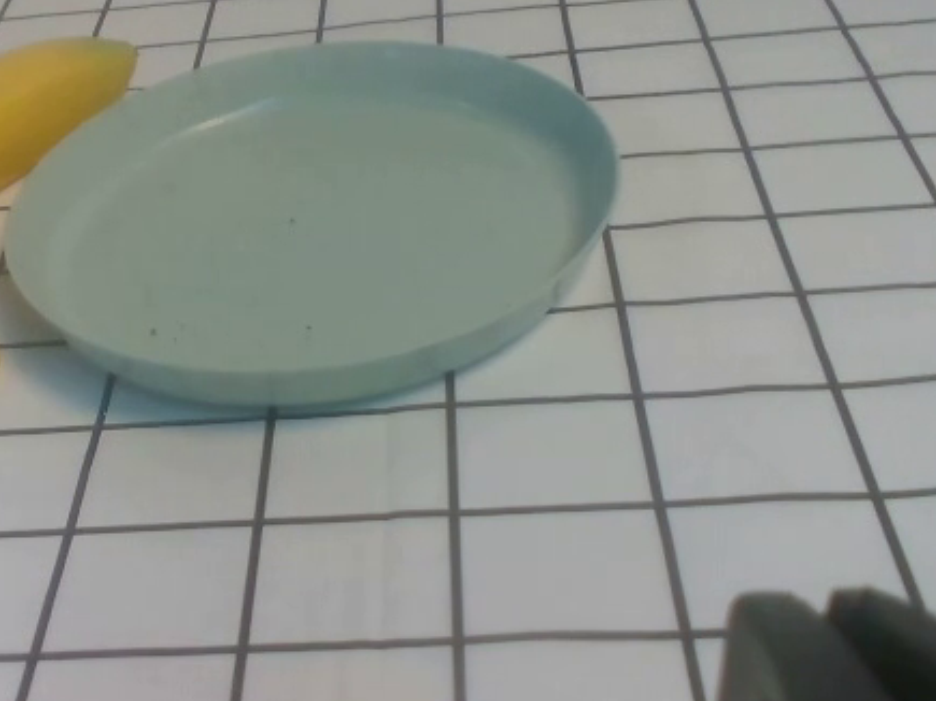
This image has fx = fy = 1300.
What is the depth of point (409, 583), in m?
0.298
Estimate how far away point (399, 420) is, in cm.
34.1
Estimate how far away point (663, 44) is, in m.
0.475
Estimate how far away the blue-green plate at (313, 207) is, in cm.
38.4
